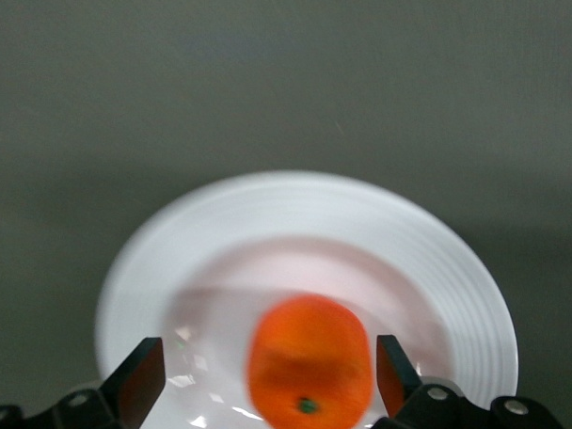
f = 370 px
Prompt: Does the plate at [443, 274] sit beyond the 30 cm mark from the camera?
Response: No.

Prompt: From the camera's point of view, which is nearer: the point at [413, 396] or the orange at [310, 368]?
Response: Comparing how far the point at [413, 396] and the orange at [310, 368] are from the camera, the nearer is the point at [413, 396].

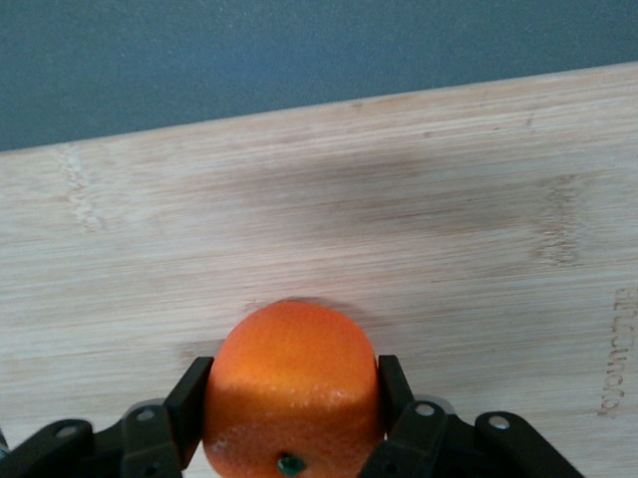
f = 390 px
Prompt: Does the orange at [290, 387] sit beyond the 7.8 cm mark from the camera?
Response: Yes.

